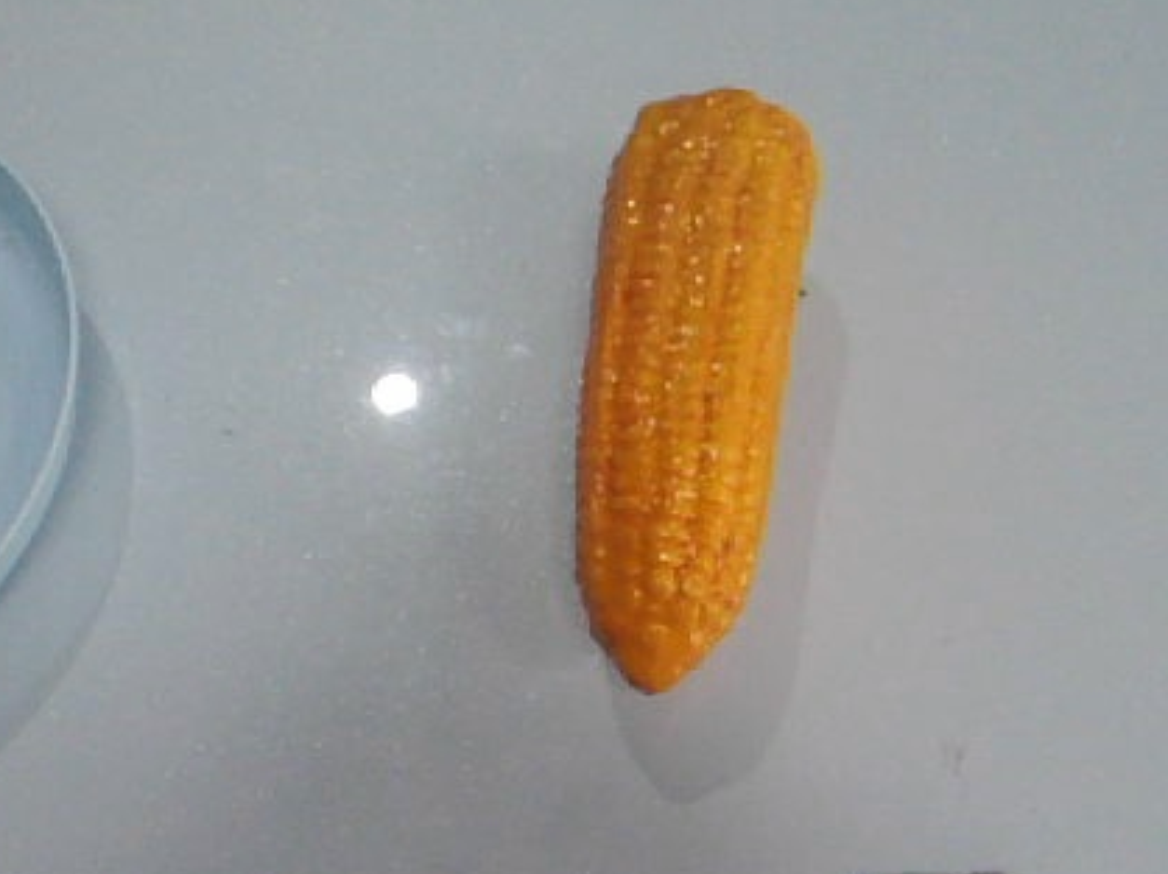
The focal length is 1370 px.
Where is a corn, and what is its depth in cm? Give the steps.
Location: (713, 180)
Edge pixels: (637, 686), (725, 90)
Size in the image = √((725 − 637)² + (686 − 90)²) = 602 px
Actual size ≈ 13.2 cm
Distance = focal length × actual size / size in the image = 1370 × 13.2 / 602 = 30.0 cm
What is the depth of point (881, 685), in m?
0.29
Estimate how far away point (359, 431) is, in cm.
32.9
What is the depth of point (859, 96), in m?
0.35
